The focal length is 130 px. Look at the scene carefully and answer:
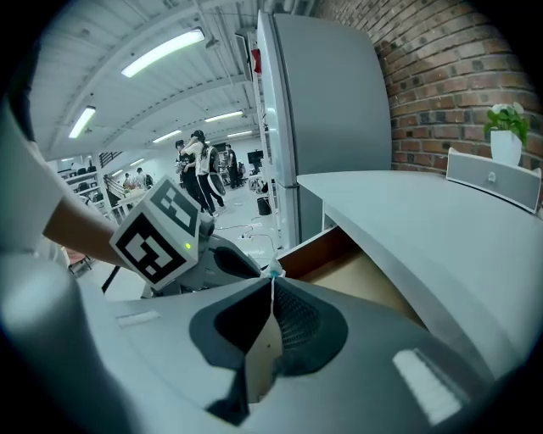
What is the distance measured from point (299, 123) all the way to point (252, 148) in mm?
4218

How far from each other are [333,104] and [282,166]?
1.016 ft

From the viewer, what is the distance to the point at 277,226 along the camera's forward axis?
113.2cm

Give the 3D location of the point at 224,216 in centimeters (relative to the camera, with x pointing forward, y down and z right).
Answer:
(212.7, 2.0, -85.6)

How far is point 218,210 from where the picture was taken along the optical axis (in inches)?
96.04

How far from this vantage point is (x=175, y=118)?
2.634m

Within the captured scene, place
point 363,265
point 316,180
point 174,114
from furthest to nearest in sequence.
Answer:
point 174,114 > point 363,265 > point 316,180

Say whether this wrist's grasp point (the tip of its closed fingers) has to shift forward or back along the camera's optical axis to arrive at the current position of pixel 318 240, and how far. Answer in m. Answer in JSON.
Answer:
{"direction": "forward", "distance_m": 0.205}

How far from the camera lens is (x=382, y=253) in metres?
0.116

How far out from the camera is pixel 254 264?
7.75 inches

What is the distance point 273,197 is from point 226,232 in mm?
913

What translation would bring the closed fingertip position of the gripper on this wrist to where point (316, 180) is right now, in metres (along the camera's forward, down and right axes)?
(0.123, -0.120, 0.086)

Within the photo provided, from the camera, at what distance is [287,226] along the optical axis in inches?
21.66

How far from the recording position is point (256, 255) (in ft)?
3.722

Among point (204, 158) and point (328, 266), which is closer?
point (328, 266)

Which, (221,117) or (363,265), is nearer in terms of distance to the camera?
(363,265)

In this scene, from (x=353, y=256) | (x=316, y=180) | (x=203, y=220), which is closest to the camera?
(x=203, y=220)

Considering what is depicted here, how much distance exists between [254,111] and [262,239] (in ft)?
12.953

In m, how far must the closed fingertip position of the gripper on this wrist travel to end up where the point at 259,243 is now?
1.219

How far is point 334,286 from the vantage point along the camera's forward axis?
0.898 feet

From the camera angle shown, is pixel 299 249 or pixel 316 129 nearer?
pixel 299 249

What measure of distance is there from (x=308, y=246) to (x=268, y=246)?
0.969 metres

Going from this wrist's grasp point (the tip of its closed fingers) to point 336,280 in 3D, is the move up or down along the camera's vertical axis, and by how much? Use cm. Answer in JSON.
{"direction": "down", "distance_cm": 11.0}

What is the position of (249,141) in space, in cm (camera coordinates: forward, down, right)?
(393.4, -248.4, -84.1)

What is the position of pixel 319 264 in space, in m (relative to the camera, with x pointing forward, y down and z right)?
(0.339, 0.138, 0.129)

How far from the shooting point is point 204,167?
6.198 feet

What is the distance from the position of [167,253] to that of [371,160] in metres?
0.680
